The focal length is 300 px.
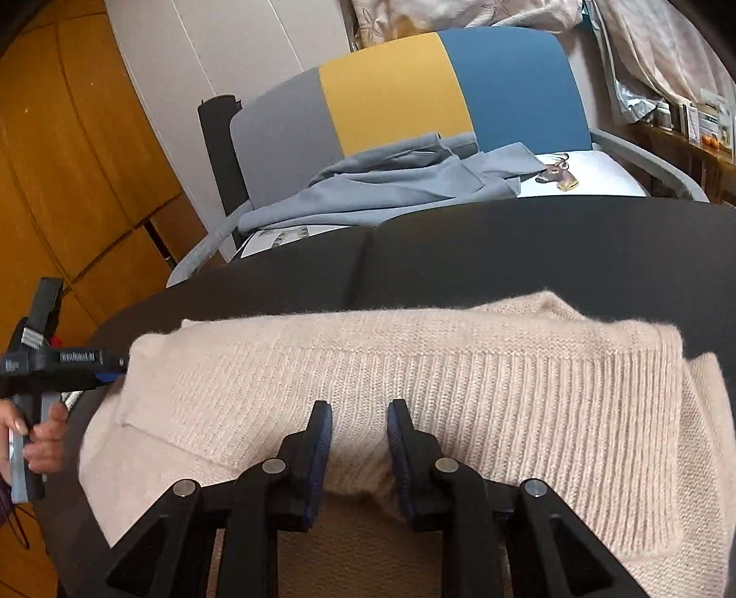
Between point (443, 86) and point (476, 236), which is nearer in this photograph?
point (476, 236)

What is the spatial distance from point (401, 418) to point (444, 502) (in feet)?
0.131

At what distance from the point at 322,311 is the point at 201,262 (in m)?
0.604

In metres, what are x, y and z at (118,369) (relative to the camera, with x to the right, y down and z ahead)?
(-0.235, 0.060, 0.203)

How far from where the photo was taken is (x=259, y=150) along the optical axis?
2.800 feet

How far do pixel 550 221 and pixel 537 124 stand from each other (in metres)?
0.605

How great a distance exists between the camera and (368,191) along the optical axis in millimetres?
647

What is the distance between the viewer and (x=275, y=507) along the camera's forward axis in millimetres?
58

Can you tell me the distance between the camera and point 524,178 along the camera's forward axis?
540 mm

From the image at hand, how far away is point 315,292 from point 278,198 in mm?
734

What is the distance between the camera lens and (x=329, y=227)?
0.647 meters

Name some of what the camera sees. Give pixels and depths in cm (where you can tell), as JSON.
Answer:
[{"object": "chair", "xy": [395, 87], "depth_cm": 67.1}, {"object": "counter", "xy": [511, 242], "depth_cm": 25.6}, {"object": "garment", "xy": [390, 189], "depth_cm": 62.8}, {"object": "sweater", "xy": [414, 378]}, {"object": "cushion", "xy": [594, 174], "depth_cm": 48.6}]

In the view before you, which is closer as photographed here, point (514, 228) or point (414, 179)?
point (514, 228)

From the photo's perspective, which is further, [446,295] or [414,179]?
[414,179]

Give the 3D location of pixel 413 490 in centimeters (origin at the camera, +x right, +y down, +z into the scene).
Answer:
(1.2, 4.9, 6.6)

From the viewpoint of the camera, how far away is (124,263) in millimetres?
874

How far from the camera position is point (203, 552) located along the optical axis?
0.044m

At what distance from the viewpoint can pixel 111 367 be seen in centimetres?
19.3
